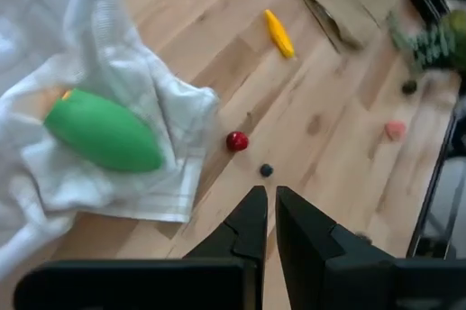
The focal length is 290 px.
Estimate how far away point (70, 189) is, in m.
0.219
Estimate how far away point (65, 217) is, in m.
0.216
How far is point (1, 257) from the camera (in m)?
0.196
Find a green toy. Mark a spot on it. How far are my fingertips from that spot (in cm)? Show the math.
Where the fingertips would meet: at (275, 201), depth: about 11.0 cm
Green toy: at (94, 124), depth: about 21.7 cm
Forward = object depth - fingertip depth = 21.7 - 11.0 = 10.7 cm
Right of the fingertips: about -12.5 cm
Down from the fingertips: about -3.8 cm
Total distance = sqrt(forward^2 + right^2 + down^2) = sqrt(10.7^2 + (-12.5)^2 + (-3.8)^2) = 16.9 cm
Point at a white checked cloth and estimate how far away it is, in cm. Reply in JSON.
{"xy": [50, 36], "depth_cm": 21.7}
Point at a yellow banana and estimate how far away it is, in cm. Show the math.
Position in the image: (279, 36)
Edge pixels: (266, 10), (290, 57)
Size in the image = sqrt((290 - 266)^2 + (57 - 10)^2) = 53 px
Real size: about 6.5 cm
Depth = focal length * real size / size in the image = 290 * 6.5 / 53 = 35.6 cm
